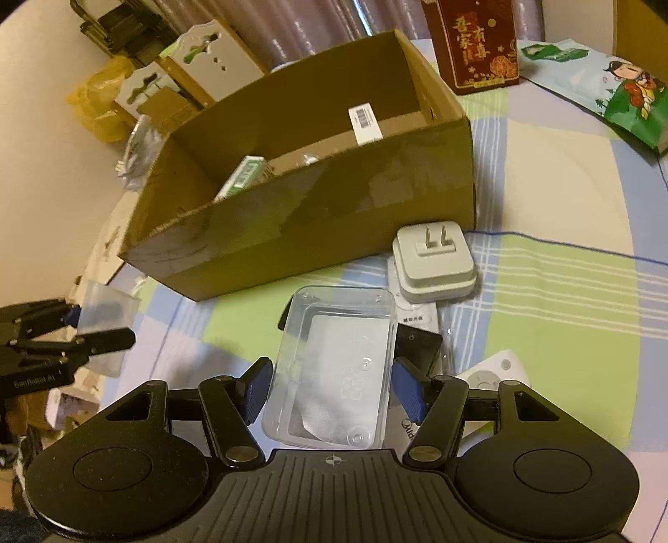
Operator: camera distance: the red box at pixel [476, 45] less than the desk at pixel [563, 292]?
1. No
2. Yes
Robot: 1
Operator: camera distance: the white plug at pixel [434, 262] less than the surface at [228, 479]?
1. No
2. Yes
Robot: 1
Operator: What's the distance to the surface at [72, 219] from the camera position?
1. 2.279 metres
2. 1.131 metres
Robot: 2
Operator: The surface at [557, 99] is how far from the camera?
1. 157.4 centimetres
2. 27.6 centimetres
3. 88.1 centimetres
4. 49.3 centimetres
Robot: 2
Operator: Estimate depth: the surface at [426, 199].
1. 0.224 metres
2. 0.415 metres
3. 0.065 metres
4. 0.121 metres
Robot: 1
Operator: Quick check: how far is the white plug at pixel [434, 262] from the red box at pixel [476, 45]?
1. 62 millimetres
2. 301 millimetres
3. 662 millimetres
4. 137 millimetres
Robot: 2
